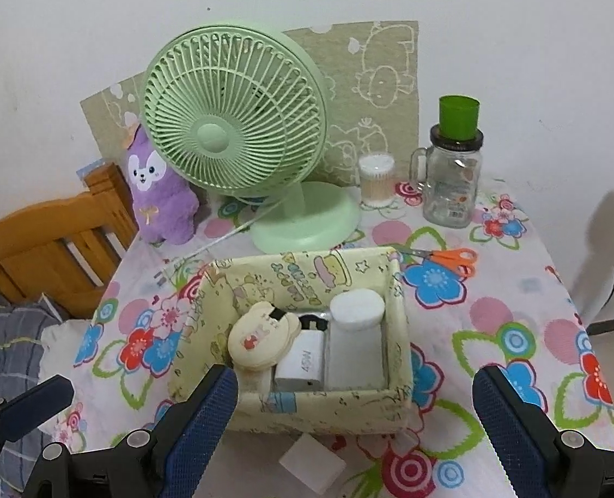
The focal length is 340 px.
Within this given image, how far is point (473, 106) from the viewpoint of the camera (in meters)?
0.344

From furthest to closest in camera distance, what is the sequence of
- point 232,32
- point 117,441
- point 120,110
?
point 120,110
point 117,441
point 232,32

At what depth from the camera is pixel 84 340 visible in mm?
441

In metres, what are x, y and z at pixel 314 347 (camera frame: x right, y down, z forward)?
(0.006, 0.098, 0.325)

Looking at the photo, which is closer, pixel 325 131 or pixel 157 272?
pixel 325 131

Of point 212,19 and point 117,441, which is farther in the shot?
point 212,19

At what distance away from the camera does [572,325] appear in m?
0.300

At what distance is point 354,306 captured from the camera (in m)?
0.325

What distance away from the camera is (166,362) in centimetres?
38.5

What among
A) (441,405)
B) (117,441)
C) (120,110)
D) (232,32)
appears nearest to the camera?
(232,32)

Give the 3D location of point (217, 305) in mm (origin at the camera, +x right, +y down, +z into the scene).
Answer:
(-96, 58, 345)

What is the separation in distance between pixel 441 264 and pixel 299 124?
0.252 metres

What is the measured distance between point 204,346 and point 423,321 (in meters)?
0.238

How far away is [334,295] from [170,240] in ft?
1.131

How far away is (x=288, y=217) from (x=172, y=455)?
0.451 metres

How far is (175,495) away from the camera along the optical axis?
2.44 inches

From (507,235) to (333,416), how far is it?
0.368 metres

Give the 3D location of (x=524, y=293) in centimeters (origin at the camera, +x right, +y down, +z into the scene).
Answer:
(26.8, 5.1, 34.9)

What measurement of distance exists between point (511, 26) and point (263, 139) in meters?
0.425

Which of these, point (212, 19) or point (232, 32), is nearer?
point (232, 32)

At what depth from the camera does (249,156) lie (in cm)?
32.9

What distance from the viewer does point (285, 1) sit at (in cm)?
39.0

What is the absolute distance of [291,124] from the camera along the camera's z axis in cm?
30.7
